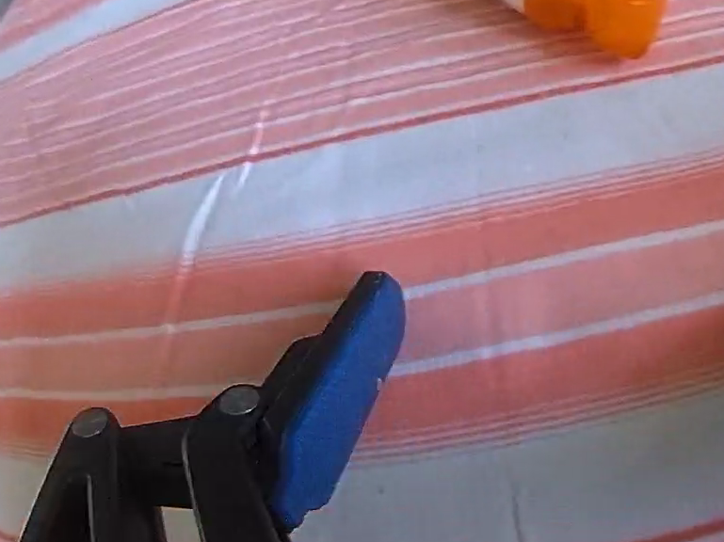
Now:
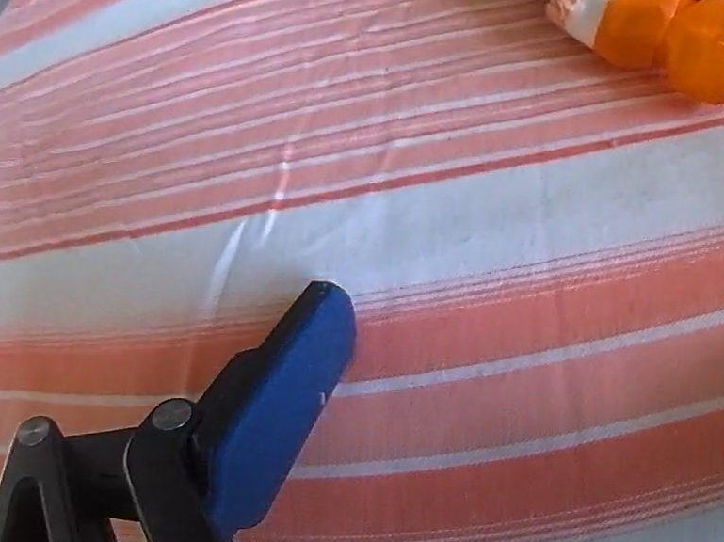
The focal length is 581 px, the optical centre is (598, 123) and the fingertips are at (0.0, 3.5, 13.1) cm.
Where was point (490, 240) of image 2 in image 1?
[429, 180]
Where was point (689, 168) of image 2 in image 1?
[609, 116]
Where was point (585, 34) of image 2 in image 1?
[516, 0]
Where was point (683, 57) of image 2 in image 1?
[599, 17]
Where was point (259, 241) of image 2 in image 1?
[235, 189]
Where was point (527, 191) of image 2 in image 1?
[463, 138]
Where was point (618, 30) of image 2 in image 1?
out of view
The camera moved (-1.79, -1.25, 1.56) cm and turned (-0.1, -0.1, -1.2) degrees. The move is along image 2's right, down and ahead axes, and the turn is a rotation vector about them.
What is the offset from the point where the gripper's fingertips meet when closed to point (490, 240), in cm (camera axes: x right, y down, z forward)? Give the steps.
Same point in image 1: (429, 180)
Lens distortion: small
Corrected for the turn = (429, 180) rotated by (0.1, 0.1, 1.2) degrees = (429, 175)
Shift in y = 175 − 240 = -65 px
Pixels from centre = 175 − 123 = 52 px
Depth = (focal length × move down − pixels from centre × move ahead) ÷ shift = (581 × (-1.25) − 52 × 1.56) ÷ (-65) = (-726.25 − 81.12) ÷ (-65) = -807.37 ÷ (-65) = 12.4 cm
Right of the camera = (x − centre x) × depth ÷ focal length = (490 − 598) × 12.4 ÷ 581 = -2.3 cm
Down from the camera = (y − centre y) × depth ÷ focal length = (240 − 123) × 12.4 ÷ 581 = 2.5 cm
From the fingertips = (right, down, depth) − fingertips = (-2.3, 2.5, 12.4) − (0.0, 3.5, 13.1) = (-2.3, -1.0, -0.7) cm
Between the fingers? maybe
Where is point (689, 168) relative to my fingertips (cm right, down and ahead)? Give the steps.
Same point in image 1: (609, 116)
Lens distortion: small
Corrected for the turn = (609, 116) rotated by (0.1, 0.1, 1.2) degrees = (610, 115)
Shift in x = 610 − 689 = -79 px
Pixels from centre = 610 − 598 = 12 px
Depth = (focal length × move right − pixels from centre × move ahead) ÷ shift = (581 × (-1.79) − 12 × 1.56) ÷ (-79) = (-1039.99 − 18.72) ÷ (-79) = -1058.71 ÷ (-79) = 13.4 cm
Right of the camera = (x − centre x) × depth ÷ focal length = (689 − 598) × 13.4 ÷ 581 = 2.1 cm
Down from the camera = (y − centre y) × depth ÷ focal length = (168 − 123) × 13.4 ÷ 581 = 1.0 cm
From the fingertips = (right, down, depth) − fingertips = (2.1, 1.0, 13.4) − (0.0, 3.5, 13.1) = (2.1, -2.5, 0.3) cm
Between the fingers? no
